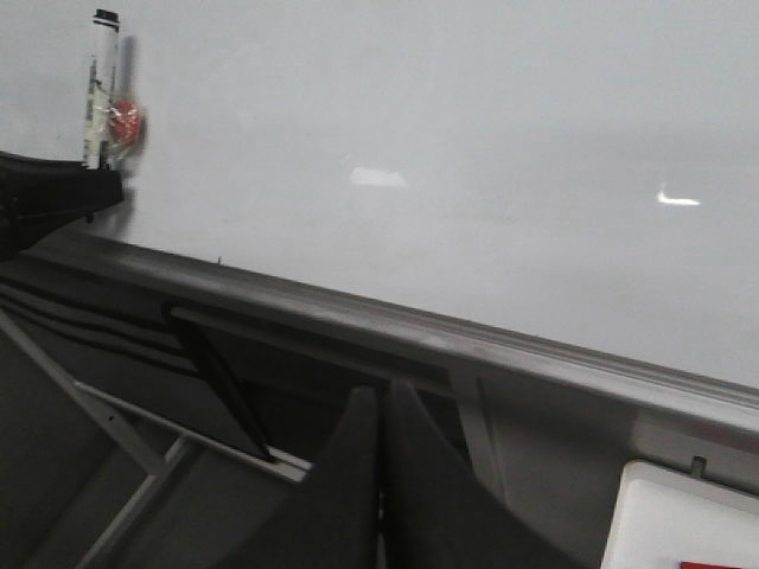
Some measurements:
Input: Q: how far are the fingertips from the whiteboard @ 528,166?
Output: approx. 7.1 inches
